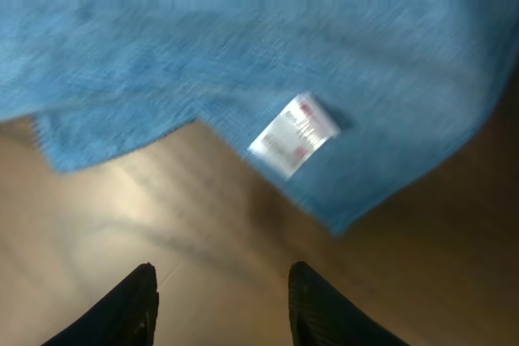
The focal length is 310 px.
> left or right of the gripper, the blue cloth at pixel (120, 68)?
Left
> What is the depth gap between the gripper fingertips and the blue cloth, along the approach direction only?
Roughly 6.9 cm
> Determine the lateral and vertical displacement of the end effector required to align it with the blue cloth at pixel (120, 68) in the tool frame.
4.3 cm to the left, 5.6 cm up
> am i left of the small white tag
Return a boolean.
True
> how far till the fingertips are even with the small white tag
Roughly 4.9 cm
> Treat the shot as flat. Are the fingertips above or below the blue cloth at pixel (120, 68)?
Below
